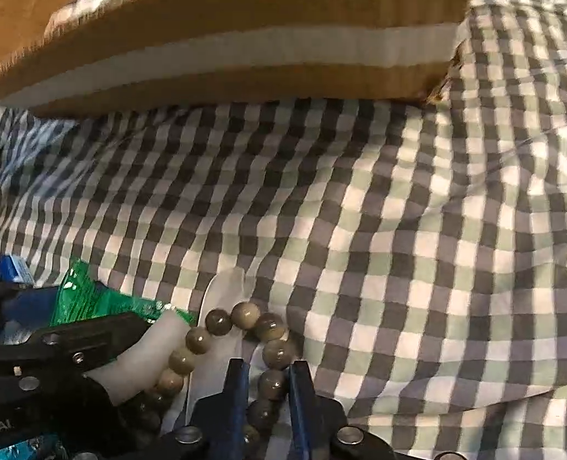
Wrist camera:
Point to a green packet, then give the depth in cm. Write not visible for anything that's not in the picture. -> column 93, row 301, 15.1 cm
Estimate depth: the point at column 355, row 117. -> Roughly 18.1 cm
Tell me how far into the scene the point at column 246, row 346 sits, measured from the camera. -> Roughly 13.4 cm
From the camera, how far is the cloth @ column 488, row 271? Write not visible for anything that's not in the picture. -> Roughly 11.7 cm
